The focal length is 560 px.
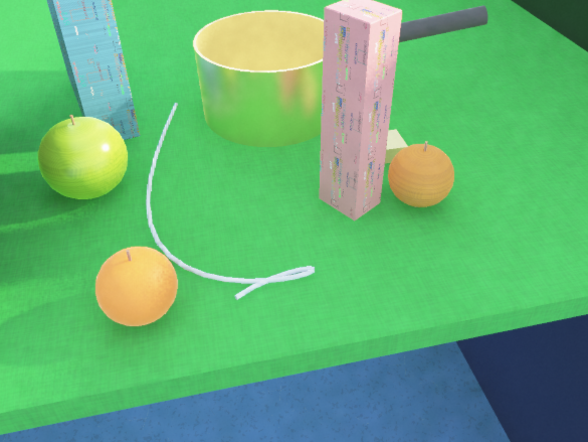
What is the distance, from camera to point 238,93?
0.592 m

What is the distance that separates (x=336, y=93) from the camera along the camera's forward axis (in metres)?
0.471

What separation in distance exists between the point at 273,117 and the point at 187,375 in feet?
0.987

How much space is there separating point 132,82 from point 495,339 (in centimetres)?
94.4

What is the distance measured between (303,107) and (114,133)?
0.662 ft

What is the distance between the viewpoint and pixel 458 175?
1.942 ft

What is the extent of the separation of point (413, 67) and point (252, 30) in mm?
236

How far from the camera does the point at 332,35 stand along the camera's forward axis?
17.39 inches

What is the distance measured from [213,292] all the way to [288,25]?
1.276 ft

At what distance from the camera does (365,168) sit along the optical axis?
0.505 meters

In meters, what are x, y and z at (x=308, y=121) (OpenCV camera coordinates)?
(0.016, -0.113, 0.626)

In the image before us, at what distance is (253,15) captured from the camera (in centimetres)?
69.4

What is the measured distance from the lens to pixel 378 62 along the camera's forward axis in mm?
439

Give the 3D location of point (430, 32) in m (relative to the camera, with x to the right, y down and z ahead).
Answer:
(0.157, -0.215, 0.628)

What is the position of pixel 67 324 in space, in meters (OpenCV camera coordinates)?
(-0.180, 0.082, 0.450)

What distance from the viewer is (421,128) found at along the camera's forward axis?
2.171ft

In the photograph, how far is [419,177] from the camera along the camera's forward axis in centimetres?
51.5
